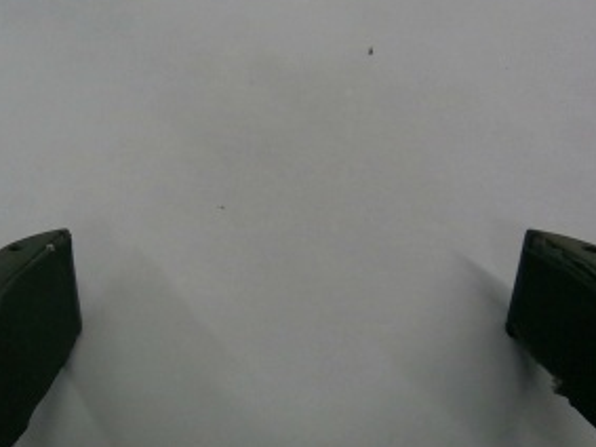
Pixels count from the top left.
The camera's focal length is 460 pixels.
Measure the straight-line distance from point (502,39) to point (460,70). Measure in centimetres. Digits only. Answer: 2.0
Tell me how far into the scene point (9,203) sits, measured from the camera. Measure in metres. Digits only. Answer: 0.104
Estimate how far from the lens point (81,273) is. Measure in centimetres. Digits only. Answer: 9.9
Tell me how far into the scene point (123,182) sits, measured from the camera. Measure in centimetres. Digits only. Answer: 10.9
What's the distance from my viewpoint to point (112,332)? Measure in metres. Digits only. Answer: 0.094
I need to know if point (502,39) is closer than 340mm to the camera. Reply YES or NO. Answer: YES
